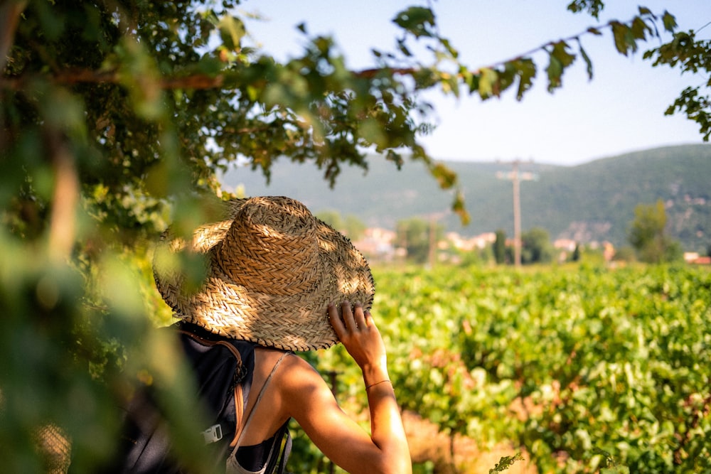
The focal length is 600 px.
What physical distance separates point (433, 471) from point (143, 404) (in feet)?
13.2

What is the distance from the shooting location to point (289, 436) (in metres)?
2.03

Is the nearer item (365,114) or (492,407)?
(365,114)

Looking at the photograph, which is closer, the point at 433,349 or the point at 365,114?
the point at 365,114

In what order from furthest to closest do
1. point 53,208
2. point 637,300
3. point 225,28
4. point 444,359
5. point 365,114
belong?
point 637,300, point 444,359, point 225,28, point 365,114, point 53,208

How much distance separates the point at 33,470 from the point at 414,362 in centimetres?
545

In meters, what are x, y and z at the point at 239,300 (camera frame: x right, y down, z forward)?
(-0.38, 0.20, 1.94)

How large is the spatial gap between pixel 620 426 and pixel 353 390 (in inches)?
85.6

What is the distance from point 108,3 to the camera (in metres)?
1.11

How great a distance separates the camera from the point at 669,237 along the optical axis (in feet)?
182

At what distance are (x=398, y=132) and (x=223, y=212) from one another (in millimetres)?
295

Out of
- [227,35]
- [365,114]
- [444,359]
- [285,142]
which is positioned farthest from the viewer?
[444,359]

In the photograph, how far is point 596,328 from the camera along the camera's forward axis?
609 centimetres

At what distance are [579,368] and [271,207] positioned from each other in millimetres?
4354

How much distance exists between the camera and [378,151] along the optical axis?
155cm

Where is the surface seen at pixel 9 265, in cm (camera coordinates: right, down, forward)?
(-28, 2, 48)

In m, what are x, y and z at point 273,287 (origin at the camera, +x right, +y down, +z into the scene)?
(-0.27, 0.17, 1.97)

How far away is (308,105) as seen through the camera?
2.34ft

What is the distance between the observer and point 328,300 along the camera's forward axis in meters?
2.08

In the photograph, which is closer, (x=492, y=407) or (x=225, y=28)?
(x=225, y=28)

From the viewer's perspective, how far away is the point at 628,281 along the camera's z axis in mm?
21531

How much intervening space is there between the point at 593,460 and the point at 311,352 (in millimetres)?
1870

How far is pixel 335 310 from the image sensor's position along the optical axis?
202cm
